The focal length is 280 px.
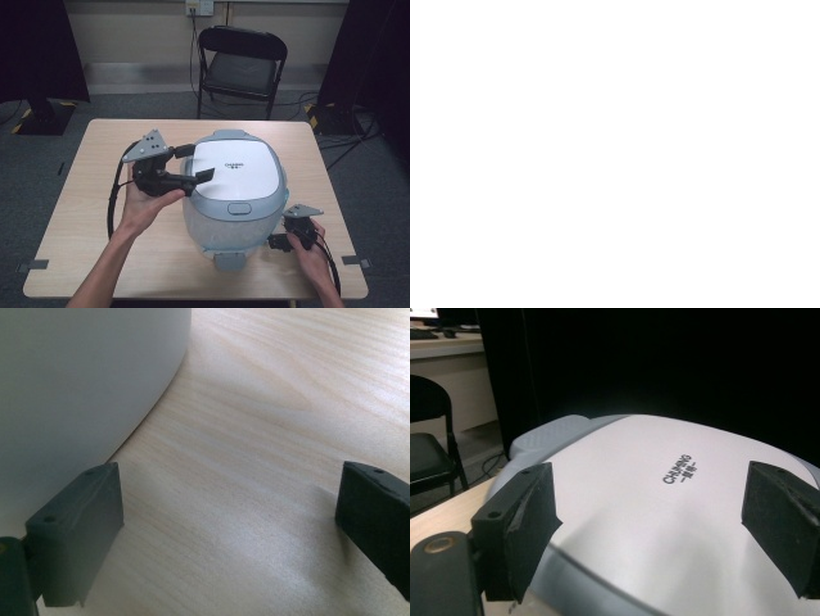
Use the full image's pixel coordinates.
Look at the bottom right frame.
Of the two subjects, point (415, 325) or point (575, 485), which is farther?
point (415, 325)

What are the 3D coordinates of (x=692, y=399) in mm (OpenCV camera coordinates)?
(331, -264, 1170)

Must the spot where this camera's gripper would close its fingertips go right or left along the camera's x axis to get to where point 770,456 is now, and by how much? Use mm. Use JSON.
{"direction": "right", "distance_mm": 101}

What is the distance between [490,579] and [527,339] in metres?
1.514

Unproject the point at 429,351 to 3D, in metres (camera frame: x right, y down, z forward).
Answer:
(-0.904, -0.542, 1.365)

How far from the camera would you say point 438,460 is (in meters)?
1.043

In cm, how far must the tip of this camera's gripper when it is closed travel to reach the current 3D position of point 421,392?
96.7

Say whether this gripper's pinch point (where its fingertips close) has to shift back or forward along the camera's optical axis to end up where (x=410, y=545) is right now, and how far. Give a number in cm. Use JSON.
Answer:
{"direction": "forward", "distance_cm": 30.0}

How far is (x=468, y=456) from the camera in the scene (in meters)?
1.848

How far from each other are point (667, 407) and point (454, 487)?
1.105 metres

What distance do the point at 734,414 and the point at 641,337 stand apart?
0.509 metres

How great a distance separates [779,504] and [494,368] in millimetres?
1471

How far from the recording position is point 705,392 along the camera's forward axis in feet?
3.693

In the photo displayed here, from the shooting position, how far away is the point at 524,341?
1.384m

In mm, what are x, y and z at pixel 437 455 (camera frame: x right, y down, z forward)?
(-678, -27, 1071)

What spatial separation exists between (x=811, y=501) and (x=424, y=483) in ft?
3.807

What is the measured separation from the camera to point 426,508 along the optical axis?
1.406 meters

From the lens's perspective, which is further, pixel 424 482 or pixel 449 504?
pixel 424 482

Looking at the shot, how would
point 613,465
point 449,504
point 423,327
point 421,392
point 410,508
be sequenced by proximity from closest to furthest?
point 613,465
point 449,504
point 421,392
point 410,508
point 423,327

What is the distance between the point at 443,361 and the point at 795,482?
1.754 meters

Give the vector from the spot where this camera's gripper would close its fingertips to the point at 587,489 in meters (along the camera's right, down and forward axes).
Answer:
(-0.028, 0.008, 0.038)

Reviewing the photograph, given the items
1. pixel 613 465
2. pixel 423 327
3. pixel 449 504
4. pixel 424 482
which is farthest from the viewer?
pixel 423 327

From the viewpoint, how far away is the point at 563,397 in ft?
5.075

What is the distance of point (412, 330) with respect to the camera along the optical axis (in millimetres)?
1435

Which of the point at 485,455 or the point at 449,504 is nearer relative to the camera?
the point at 449,504

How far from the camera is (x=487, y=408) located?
179.6 cm

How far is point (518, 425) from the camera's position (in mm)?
1571
